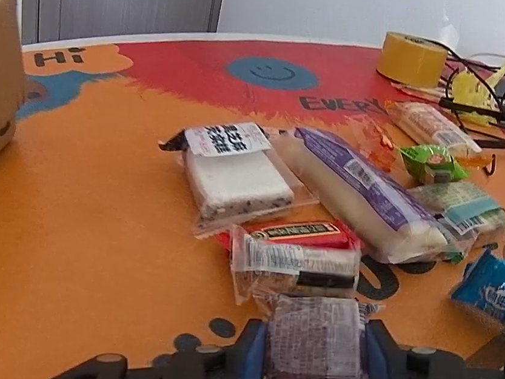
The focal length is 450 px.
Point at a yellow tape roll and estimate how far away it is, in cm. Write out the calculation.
Pixel: (411, 57)
Endpoints: (380, 52), (442, 70)
Apparent size = sqrt((442 - 380)^2 + (70 - 52)^2) = 65 px
Actual size ≈ 7.7 cm
Depth = focal length * actual size / apparent size = 450 * 7.7 / 65 = 53.3 cm
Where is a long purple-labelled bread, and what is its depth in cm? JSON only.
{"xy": [359, 194], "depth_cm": 25.1}
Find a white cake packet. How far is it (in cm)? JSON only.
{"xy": [236, 176], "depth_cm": 24.3}
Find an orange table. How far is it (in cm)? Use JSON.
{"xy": [68, 242], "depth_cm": 20.4}
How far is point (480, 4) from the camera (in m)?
0.830
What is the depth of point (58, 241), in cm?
20.1
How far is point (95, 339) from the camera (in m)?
0.167
